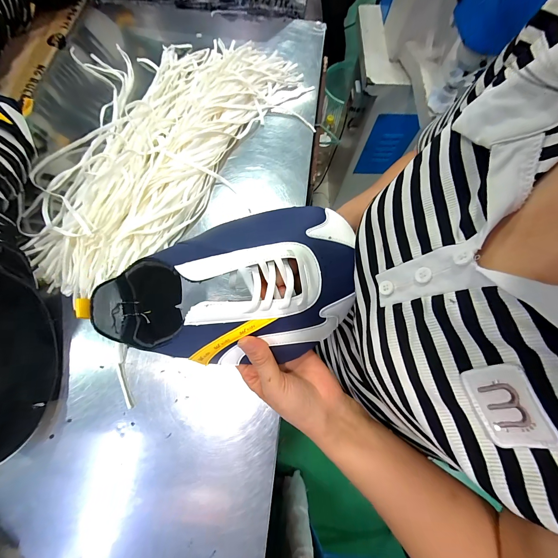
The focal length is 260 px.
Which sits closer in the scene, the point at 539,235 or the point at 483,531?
the point at 539,235

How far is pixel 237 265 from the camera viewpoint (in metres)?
0.222

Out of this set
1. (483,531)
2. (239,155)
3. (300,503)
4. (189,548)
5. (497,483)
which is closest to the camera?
(497,483)

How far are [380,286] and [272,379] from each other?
122 millimetres

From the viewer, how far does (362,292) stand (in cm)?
23.3

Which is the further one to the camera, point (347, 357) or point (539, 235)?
point (347, 357)

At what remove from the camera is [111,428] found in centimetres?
32.1

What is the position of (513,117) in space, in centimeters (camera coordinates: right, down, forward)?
(14.2, -9.7, 15.7)

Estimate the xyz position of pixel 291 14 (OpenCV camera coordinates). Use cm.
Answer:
(2.6, -53.8, 52.8)

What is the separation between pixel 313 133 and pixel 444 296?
39.0 cm

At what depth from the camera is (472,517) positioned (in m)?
0.219

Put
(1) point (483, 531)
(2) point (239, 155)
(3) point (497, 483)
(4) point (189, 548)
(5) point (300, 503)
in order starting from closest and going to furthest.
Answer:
(3) point (497, 483)
(1) point (483, 531)
(4) point (189, 548)
(2) point (239, 155)
(5) point (300, 503)

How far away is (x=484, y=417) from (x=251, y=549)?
1.014 feet

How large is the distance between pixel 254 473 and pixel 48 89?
0.802 meters

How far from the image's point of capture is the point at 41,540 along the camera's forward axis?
295 mm

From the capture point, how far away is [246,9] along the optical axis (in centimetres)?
53.5

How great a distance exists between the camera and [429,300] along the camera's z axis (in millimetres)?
176

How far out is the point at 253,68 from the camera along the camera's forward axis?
0.458 metres

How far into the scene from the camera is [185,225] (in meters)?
0.384

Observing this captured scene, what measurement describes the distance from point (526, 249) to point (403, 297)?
0.072 m

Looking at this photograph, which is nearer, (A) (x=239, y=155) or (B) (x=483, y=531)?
(B) (x=483, y=531)

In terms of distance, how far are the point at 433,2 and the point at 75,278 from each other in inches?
33.38

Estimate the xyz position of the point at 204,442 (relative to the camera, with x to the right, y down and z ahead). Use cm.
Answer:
(-9.0, 19.7, 31.3)
